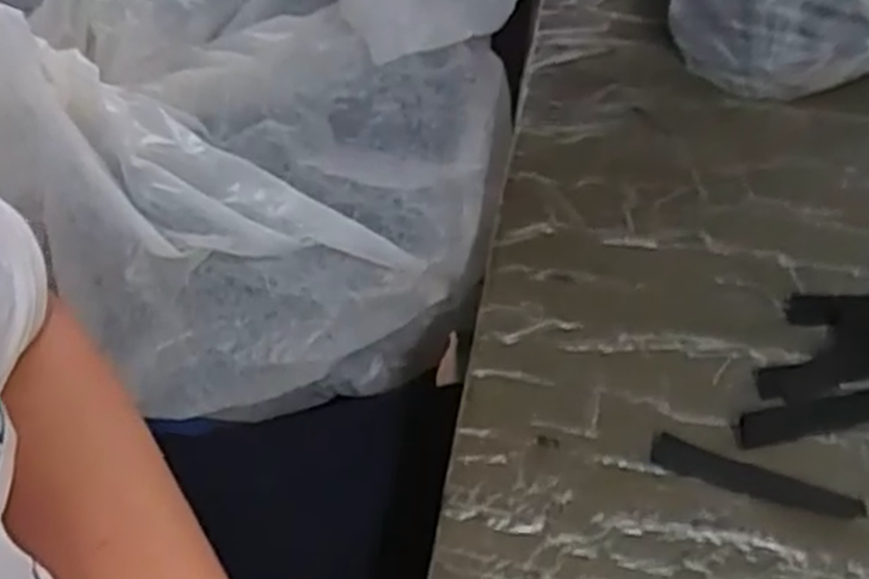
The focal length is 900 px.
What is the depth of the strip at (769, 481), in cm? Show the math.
Edges: (652, 443), (862, 516)
True size ~ 10.0 cm
Size in pixels = sqrt((862 - 652)**2 + (516 - 443)**2) = 222 px
Distance = focal length * true size / size in pixels = 900 * 10.0 / 222 = 40.5 cm
